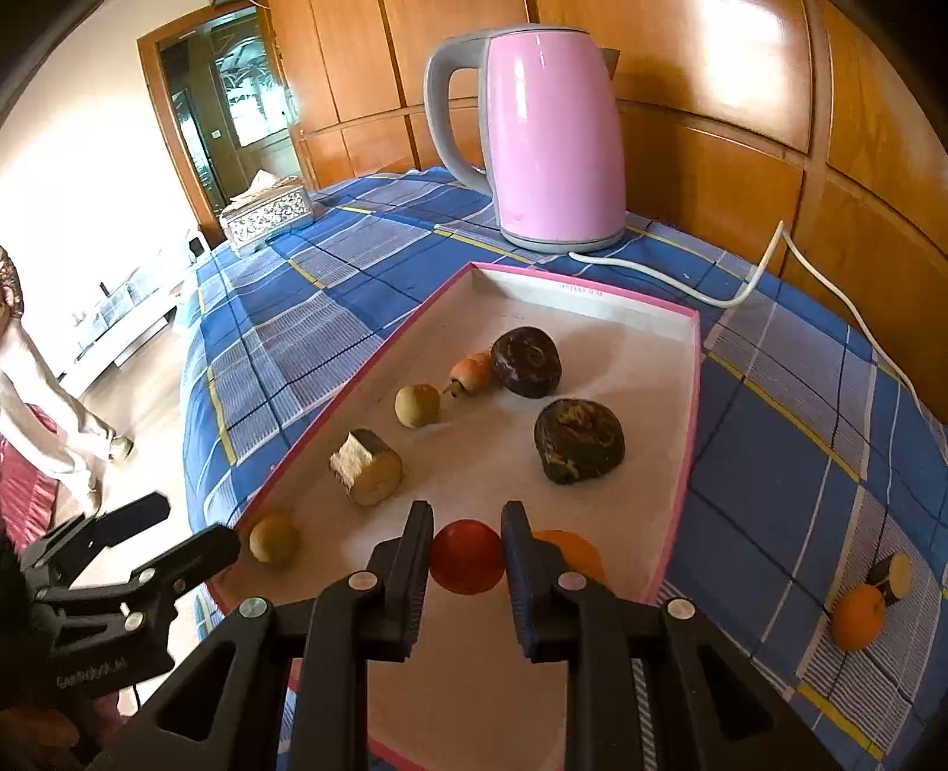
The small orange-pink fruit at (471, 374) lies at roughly 210 millimeters from the camera.
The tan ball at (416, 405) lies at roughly 196 millimeters from the camera.
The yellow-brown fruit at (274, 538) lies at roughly 155 millimeters from the camera.
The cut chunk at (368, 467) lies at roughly 166 millimeters from the camera.
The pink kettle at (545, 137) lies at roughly 244 millimeters from the camera.
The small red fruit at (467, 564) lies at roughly 103 millimeters from the camera.
